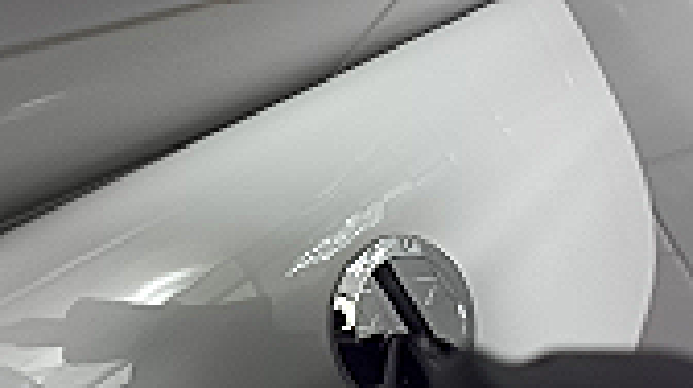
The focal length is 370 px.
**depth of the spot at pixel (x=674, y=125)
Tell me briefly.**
That's 24.6 cm.

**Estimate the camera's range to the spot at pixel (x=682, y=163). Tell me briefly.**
Maybe 25.1 cm.

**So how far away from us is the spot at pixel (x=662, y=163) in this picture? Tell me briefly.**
Approximately 25.8 cm.

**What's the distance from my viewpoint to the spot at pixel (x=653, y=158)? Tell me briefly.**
The spot at pixel (x=653, y=158) sits about 25.9 cm away.

